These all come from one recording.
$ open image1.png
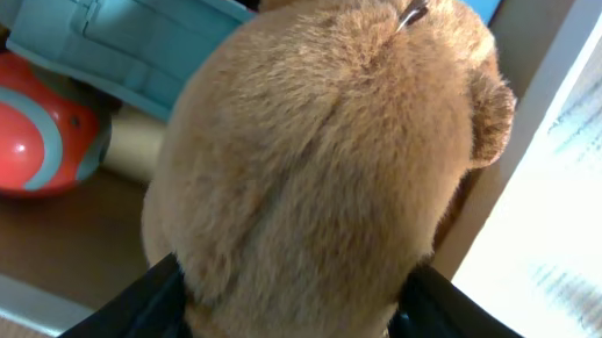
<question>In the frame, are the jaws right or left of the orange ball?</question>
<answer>right</answer>
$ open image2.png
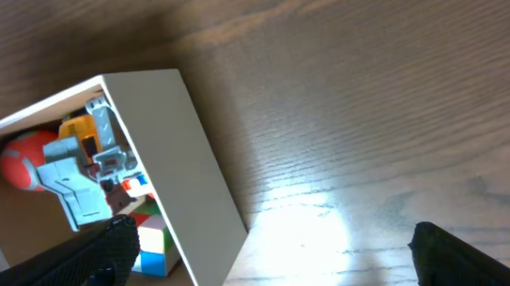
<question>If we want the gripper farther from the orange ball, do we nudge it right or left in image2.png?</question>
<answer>right</answer>
